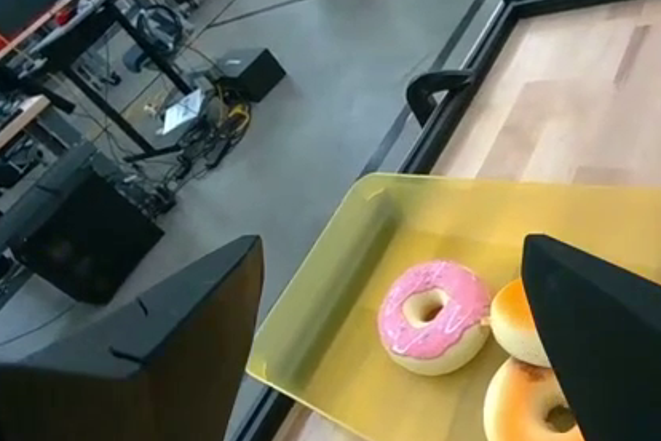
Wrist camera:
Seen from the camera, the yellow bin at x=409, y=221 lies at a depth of 0.455 metres.
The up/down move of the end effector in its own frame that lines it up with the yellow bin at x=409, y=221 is 0.148 metres down.
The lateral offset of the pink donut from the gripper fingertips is 0.051 metres right.
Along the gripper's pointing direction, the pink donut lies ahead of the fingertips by 0.217 metres.
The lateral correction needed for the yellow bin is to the right.
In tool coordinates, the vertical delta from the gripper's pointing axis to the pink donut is 0.171 metres down.
